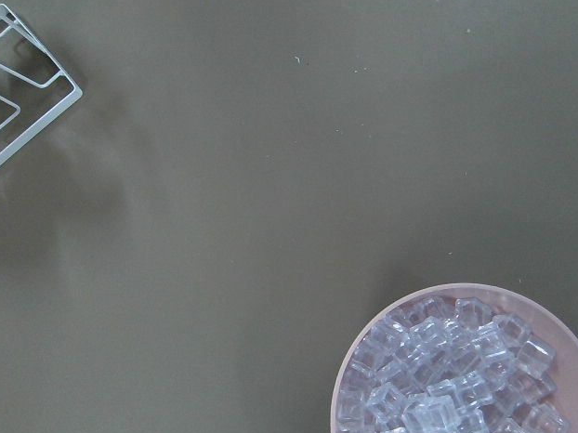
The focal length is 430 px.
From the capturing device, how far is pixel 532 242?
0.413 m

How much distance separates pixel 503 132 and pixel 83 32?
17.49 inches

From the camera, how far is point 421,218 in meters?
0.419

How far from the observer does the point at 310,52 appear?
44.4 cm

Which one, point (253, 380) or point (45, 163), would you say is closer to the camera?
point (253, 380)

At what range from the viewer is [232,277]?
16.54 inches

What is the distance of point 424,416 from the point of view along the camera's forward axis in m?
0.337

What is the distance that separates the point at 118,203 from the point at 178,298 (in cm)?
11.3

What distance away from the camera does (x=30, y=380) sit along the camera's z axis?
41.6cm

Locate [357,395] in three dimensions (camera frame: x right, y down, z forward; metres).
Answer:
(0.054, 0.142, 0.342)

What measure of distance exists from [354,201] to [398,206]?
0.043 metres

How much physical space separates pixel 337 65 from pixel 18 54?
33.7 centimetres

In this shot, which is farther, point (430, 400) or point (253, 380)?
point (253, 380)

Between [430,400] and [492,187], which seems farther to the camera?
[492,187]

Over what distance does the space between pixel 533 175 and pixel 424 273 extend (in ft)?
0.475

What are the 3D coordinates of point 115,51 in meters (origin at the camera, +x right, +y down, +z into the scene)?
(-0.181, -0.173, 0.452)

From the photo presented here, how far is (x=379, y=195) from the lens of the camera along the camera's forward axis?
42.4 cm

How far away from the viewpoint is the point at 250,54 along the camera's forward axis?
0.446 meters

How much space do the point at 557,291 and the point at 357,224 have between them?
0.649 feet

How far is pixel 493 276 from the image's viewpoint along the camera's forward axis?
0.411 metres

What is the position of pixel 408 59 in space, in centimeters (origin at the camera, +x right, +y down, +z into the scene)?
(12.1, -15.9, 43.8)

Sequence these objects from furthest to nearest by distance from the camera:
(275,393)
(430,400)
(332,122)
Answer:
(332,122) > (275,393) > (430,400)

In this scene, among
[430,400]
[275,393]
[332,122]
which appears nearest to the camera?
[430,400]
